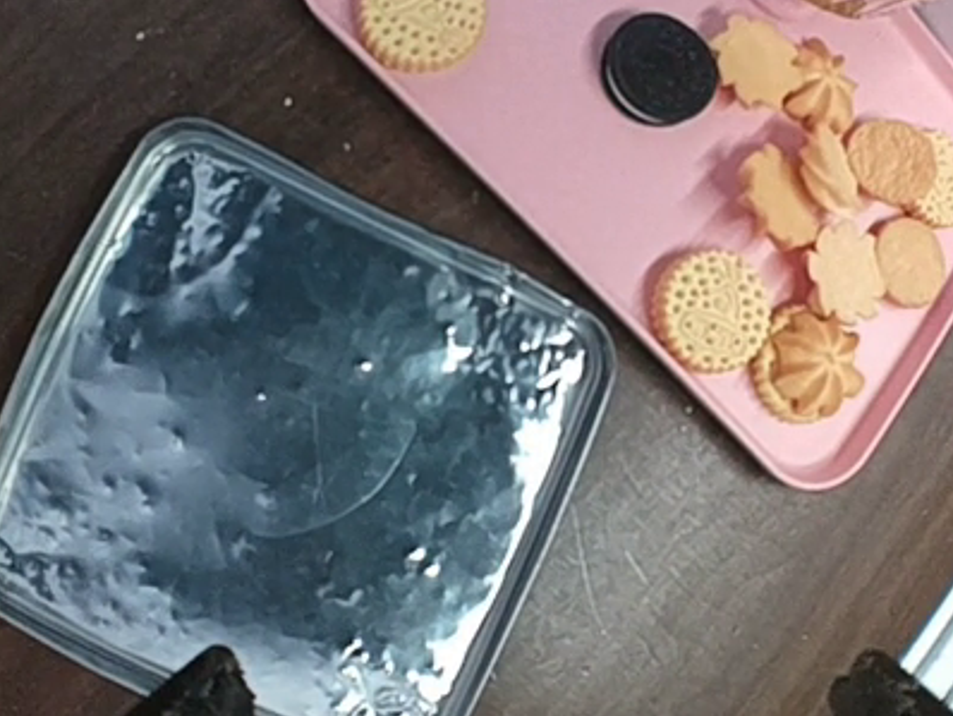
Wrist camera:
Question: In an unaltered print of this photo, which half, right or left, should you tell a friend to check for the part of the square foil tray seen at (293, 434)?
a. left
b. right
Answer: a.

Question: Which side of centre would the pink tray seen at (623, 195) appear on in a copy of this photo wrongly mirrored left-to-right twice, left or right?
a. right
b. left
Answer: a.

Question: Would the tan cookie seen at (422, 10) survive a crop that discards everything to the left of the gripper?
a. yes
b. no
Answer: b.

